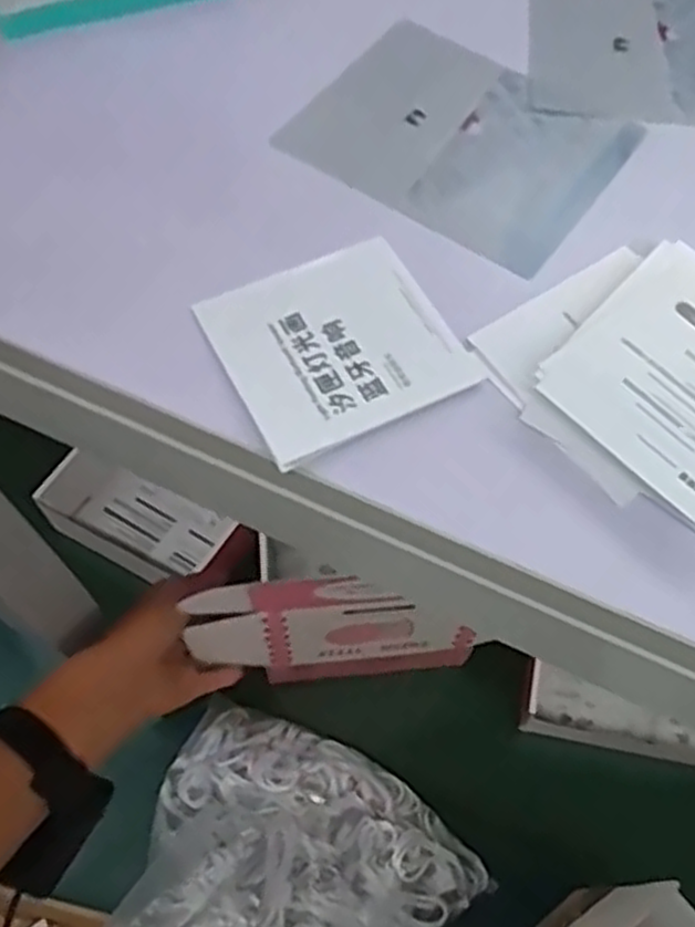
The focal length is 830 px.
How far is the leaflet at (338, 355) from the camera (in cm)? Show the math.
Opposite edges: (237, 391), (431, 302)
True size: about 6.6 cm
Apparent size = sqrt((431 - 237)^2 + (391 - 302)^2) = 213 px
Distance from the camera = focal length * true size / apparent size = 830 * 6.6 / 213 = 25.7 cm
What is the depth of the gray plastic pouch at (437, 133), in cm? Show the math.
Opposite edges: (339, 76), (590, 205)
True size: about 10.0 cm
Apparent size = sqrt((590 - 339)^2 + (205 - 76)^2) = 282 px
Distance from the camera = focal length * true size / apparent size = 830 * 10.0 / 282 = 29.4 cm
